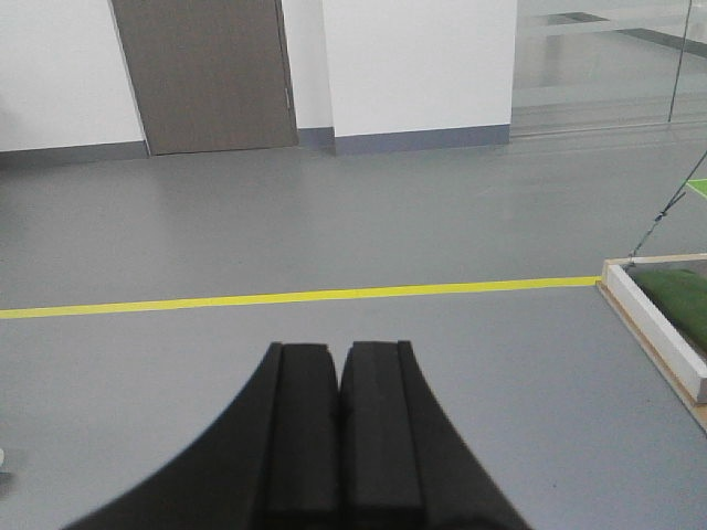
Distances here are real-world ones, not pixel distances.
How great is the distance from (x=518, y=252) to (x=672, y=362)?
0.66 metres

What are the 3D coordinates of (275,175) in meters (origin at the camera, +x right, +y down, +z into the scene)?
(-0.331, -0.334, 2.761)

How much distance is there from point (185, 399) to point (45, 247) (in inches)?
49.36

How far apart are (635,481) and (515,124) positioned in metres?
2.19

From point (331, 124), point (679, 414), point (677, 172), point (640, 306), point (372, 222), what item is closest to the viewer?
point (679, 414)

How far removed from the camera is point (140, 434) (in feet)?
4.20

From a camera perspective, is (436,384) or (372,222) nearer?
(436,384)

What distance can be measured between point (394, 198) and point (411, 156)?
0.55 m

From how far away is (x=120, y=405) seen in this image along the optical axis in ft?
4.50

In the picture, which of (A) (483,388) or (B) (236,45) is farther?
(B) (236,45)

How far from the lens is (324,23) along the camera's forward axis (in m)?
2.66

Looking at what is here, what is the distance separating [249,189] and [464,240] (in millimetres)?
1122

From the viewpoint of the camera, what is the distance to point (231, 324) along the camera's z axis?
1646 millimetres

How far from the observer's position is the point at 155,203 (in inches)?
101.07

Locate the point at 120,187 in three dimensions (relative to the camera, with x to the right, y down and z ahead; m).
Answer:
(-1.131, -0.276, 2.816)

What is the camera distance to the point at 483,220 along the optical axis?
2112 millimetres

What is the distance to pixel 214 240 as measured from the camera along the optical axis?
2172 millimetres

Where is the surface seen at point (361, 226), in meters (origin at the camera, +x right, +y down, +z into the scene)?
(0.083, -0.054, 2.155)

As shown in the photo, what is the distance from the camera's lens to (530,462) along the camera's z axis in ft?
3.67

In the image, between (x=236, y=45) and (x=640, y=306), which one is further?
(x=236, y=45)

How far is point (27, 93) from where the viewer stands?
10.140 ft

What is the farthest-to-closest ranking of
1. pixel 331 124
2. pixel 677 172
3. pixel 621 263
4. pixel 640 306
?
pixel 331 124
pixel 677 172
pixel 621 263
pixel 640 306

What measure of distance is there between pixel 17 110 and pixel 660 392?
338.0 cm
